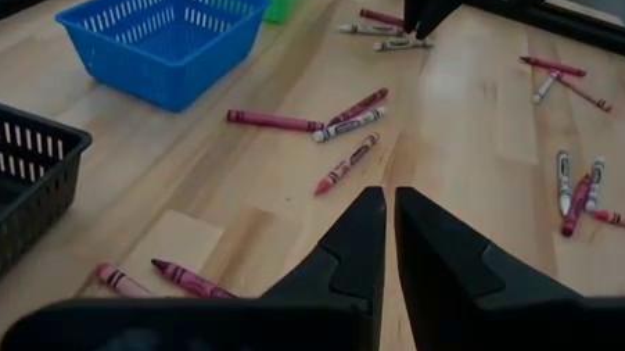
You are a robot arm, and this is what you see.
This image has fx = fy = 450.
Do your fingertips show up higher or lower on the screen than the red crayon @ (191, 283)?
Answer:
higher
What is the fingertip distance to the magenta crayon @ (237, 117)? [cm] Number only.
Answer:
29.0
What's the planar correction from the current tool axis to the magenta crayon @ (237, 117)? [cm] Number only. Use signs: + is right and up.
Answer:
[-10.9, -6.3]
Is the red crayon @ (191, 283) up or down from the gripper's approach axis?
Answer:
down
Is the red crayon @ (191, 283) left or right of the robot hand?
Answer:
left
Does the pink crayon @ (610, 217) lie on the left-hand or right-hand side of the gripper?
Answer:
right
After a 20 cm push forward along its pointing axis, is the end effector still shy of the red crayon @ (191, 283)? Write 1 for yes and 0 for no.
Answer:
0
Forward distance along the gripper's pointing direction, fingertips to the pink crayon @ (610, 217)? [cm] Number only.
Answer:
24.0
